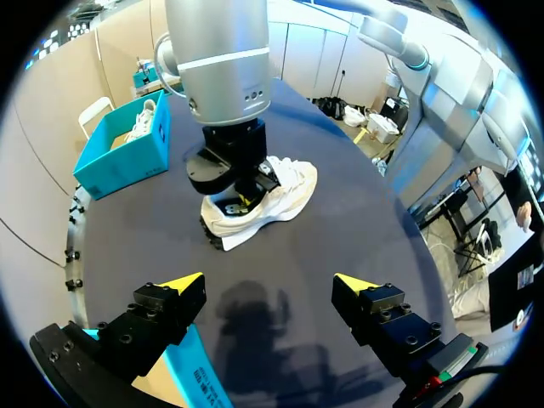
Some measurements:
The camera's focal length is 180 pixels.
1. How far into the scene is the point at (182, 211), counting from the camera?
393 millimetres
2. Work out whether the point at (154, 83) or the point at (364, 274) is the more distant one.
the point at (154, 83)
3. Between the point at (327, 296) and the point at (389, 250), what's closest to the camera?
the point at (327, 296)
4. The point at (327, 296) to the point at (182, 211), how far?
374 millimetres
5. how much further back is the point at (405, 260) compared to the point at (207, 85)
235 millimetres
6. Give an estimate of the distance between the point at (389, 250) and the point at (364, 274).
110 millimetres
